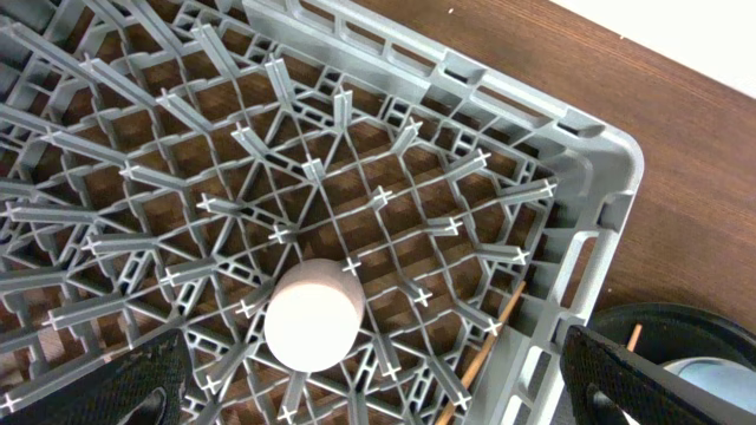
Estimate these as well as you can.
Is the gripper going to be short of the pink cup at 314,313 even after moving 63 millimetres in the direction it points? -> Yep
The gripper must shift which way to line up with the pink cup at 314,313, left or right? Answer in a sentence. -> For the pink cup at 314,313, it's left.
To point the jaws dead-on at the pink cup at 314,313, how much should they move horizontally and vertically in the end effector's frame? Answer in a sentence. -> Move the gripper 39 millimetres to the left and 89 millimetres down.
